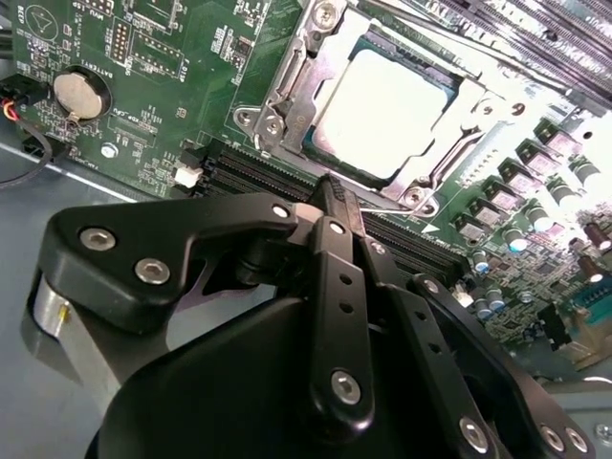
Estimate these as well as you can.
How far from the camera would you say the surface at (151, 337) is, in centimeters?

7.4 centimeters

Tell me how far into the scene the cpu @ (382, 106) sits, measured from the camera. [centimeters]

14.5 centimeters

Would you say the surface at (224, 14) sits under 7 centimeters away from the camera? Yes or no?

no

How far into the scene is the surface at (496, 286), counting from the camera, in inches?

8.3 inches

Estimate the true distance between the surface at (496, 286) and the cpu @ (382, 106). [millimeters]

128 millimeters

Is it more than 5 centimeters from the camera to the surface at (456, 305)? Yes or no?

yes

